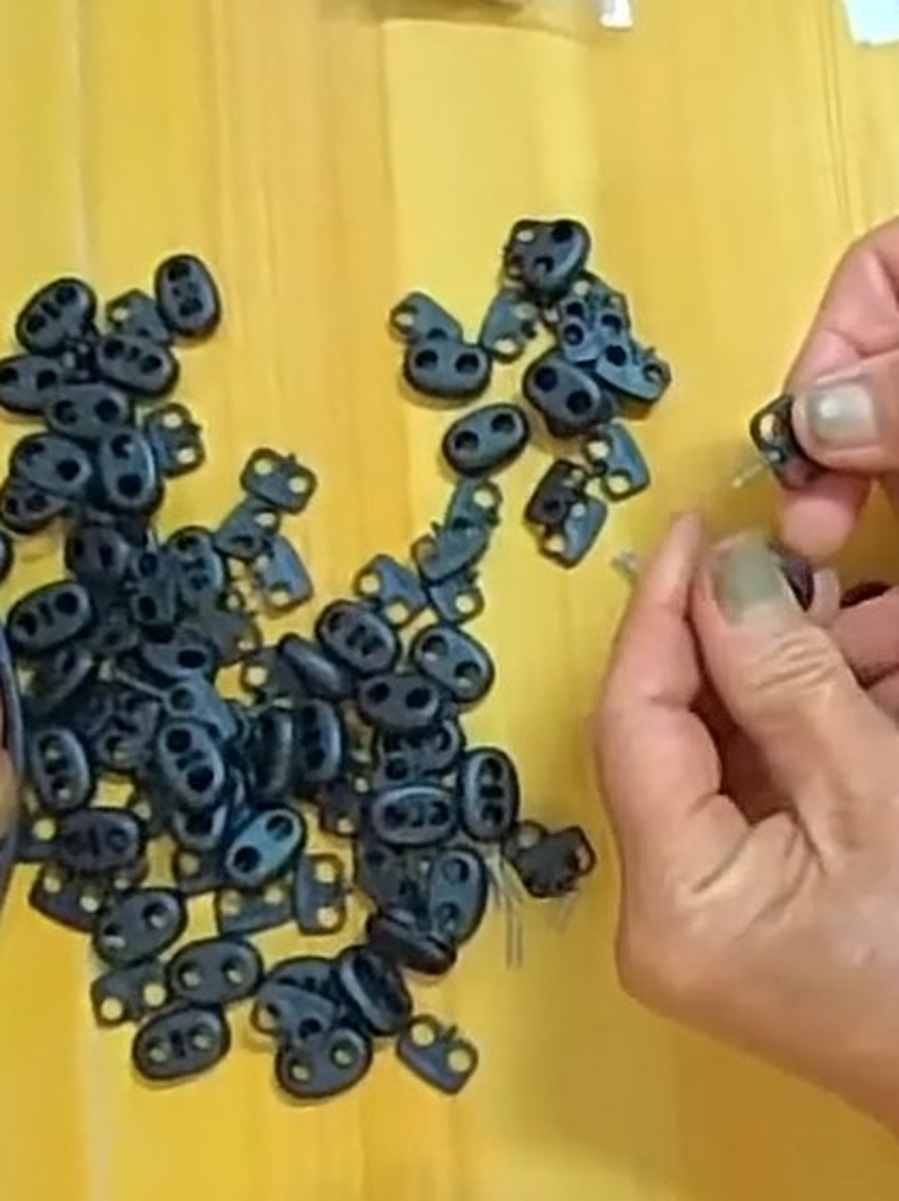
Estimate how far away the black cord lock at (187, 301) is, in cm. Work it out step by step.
Edges: (187, 253), (187, 339)
True size ≈ 2.2 cm
Size in pixels = 339 - 253 = 86 px
Focal length ≈ 1410 px
Depth = focal length × true size / size in pixels = 1410 × 2.2 / 86 = 36.1 cm
